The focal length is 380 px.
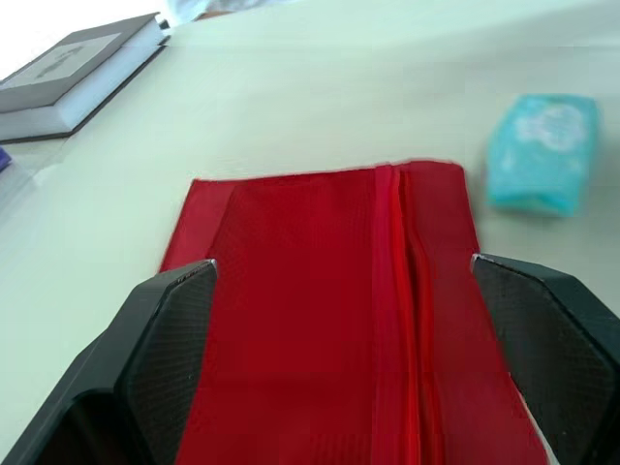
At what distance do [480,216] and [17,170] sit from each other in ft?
1.502

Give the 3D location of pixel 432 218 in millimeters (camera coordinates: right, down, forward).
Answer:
(66, -8, 204)

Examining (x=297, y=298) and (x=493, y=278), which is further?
(x=297, y=298)

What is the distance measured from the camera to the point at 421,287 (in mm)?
175

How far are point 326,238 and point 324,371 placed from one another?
0.074 meters

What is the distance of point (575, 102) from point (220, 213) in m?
0.224

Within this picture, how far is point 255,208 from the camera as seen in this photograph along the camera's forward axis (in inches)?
9.68

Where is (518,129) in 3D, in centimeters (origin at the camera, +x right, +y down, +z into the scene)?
(11.6, -5.8, 20.8)

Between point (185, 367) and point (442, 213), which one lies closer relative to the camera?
point (185, 367)

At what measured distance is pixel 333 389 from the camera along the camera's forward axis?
6.05 inches

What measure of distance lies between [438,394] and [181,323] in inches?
4.32

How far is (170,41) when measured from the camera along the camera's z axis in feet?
1.959

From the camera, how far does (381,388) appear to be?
0.149 metres

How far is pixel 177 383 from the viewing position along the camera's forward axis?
0.072m

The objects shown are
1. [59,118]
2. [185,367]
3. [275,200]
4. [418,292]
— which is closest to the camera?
[185,367]

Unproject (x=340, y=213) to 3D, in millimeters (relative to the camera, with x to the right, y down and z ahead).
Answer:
(17, -11, 219)

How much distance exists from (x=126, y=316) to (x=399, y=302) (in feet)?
0.421

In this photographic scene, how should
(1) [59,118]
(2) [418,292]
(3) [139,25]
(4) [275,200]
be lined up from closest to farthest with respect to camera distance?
(2) [418,292]
(4) [275,200]
(1) [59,118]
(3) [139,25]

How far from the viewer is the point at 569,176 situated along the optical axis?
0.185 metres

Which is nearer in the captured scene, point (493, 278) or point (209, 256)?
point (493, 278)

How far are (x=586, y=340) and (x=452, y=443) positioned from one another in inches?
3.55

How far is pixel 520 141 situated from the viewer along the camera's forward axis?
0.202 metres

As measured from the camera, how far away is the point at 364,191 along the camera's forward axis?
0.742ft
